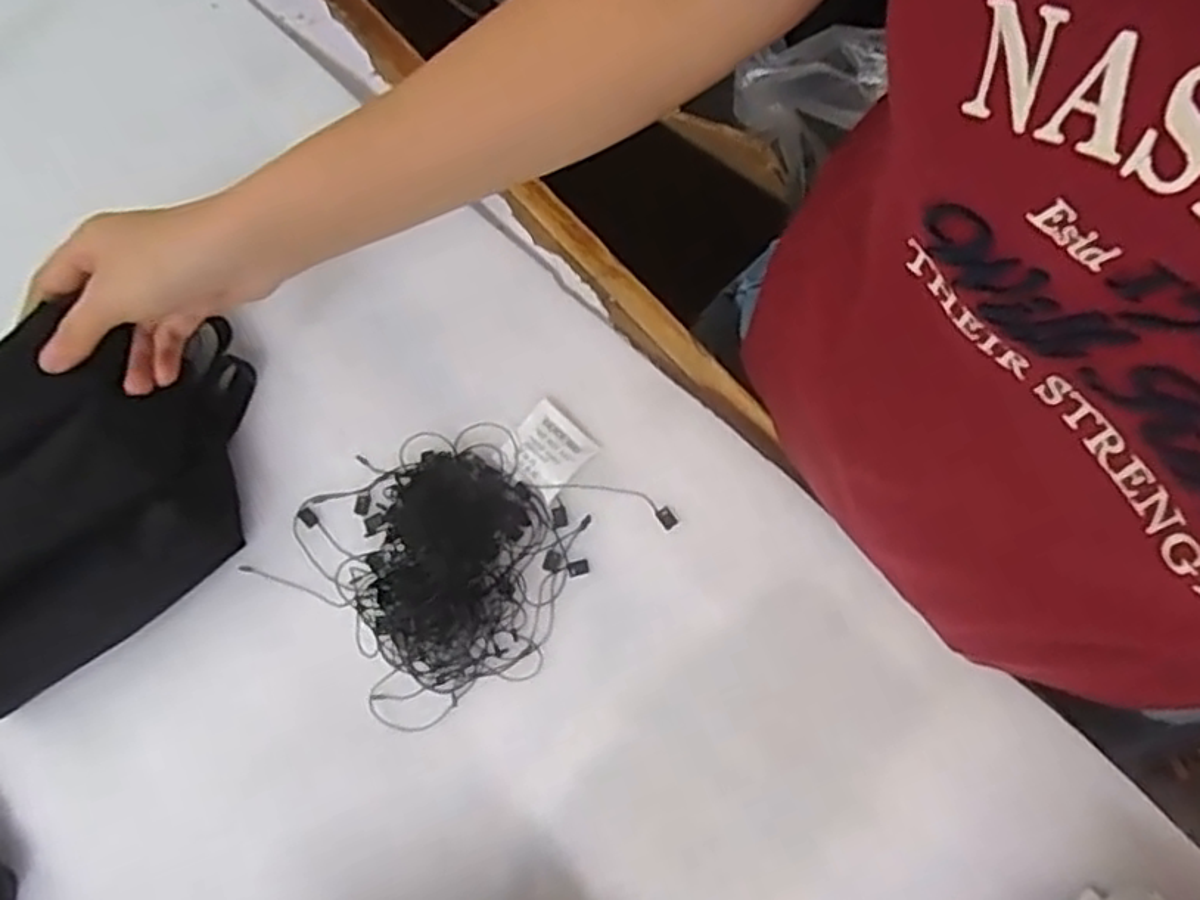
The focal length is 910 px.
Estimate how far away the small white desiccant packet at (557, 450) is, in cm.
46.3
